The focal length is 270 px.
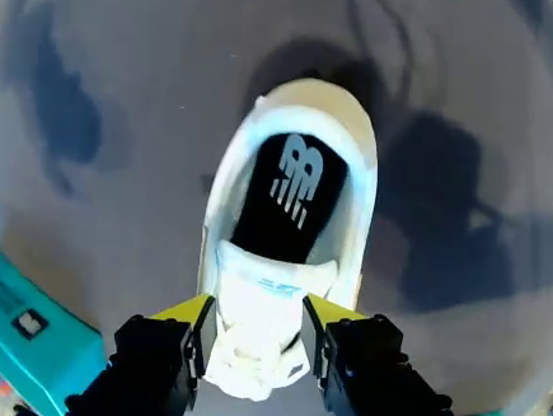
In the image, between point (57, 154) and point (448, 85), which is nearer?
point (448, 85)

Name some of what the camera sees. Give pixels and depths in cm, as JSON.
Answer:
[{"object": "laced tongue", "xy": [258, 288], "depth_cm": 13.5}]

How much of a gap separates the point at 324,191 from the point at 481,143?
0.16m

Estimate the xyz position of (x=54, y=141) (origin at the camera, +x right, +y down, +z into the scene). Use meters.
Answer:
(-0.272, -0.078, 0.239)

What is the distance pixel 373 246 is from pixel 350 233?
99mm

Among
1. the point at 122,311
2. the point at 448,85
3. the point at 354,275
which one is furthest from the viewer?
the point at 122,311

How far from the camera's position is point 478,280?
221mm

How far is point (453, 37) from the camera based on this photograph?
16.6cm

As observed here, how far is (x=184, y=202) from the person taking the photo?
9.27 inches

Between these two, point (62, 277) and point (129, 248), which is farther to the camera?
point (62, 277)

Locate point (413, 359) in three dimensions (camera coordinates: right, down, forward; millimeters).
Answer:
(166, 182, 254)

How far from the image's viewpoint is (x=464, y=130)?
188mm

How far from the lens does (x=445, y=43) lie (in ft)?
0.56

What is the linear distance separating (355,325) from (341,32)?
0.682 ft

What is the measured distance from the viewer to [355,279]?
13.8 centimetres

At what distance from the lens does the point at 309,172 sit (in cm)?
17.4

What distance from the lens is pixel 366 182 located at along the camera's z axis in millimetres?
122

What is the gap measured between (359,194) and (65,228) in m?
0.34
